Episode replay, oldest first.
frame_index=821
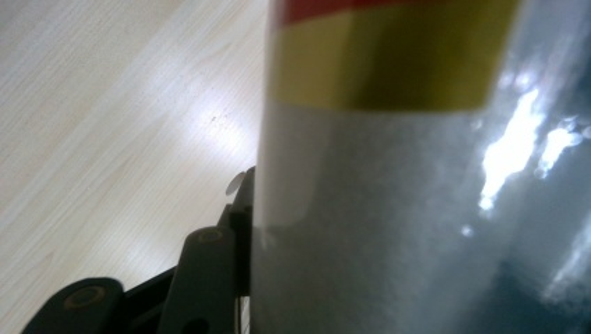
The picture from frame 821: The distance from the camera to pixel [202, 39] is 271 millimetres.
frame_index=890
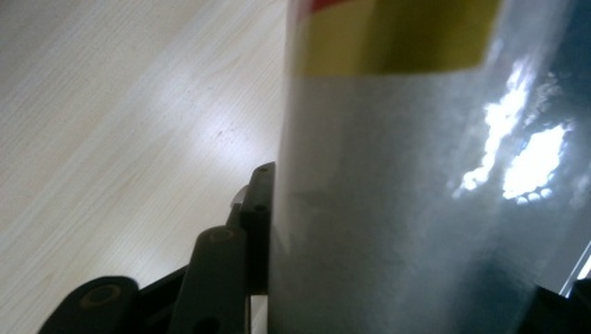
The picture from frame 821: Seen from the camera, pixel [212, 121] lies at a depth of 373 millimetres.
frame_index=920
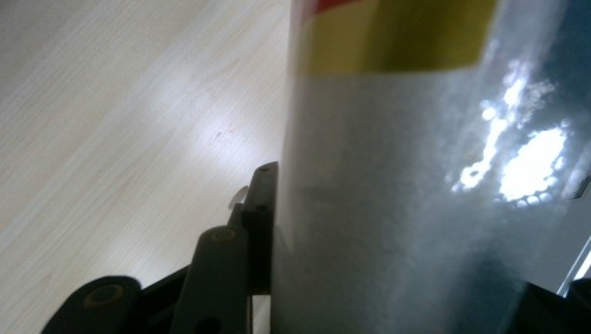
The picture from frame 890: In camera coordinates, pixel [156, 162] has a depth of 278 millimetres.
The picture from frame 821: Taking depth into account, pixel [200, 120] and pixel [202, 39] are 106 millimetres apart.
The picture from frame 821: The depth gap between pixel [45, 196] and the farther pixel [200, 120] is 112 millimetres.
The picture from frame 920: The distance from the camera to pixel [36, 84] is 161 millimetres.
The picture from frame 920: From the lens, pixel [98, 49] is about 178 millimetres away.
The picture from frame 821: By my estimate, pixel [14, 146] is 191 millimetres from the camera.
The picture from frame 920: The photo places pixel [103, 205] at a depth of 279 millimetres.
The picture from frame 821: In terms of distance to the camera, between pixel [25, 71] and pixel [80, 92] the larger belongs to pixel [80, 92].
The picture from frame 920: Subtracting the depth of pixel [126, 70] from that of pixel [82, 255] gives 99 millimetres.
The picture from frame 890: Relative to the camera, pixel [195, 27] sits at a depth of 226 millimetres.
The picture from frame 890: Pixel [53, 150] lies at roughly 180 millimetres from the camera.
